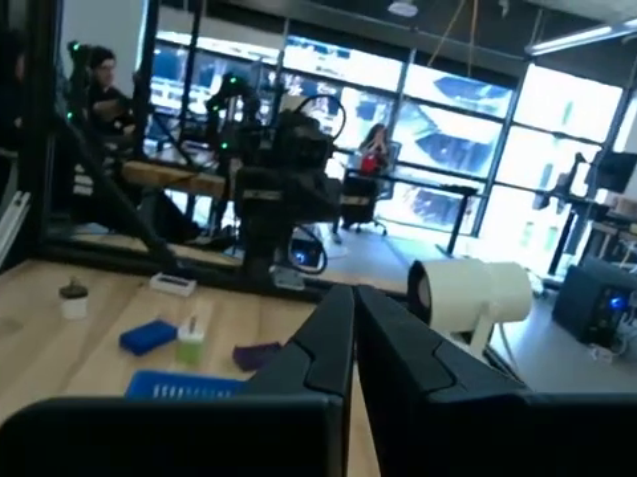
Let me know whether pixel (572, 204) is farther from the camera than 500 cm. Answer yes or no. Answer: no
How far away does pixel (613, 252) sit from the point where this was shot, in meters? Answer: Its depth is about 3.423 m.
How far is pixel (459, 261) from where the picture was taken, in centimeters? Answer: 61.3 cm from the camera.
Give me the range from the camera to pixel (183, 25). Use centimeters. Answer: 327.8 cm or so.
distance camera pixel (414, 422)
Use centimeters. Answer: Roughly 6.2 cm.
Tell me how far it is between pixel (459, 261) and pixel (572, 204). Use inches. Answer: They're about 142.8 in apart.
